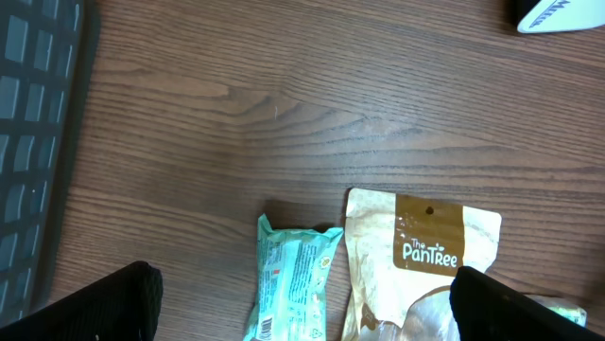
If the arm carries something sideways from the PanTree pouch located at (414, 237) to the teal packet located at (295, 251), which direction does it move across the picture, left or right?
left

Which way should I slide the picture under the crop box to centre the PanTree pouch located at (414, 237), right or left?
left

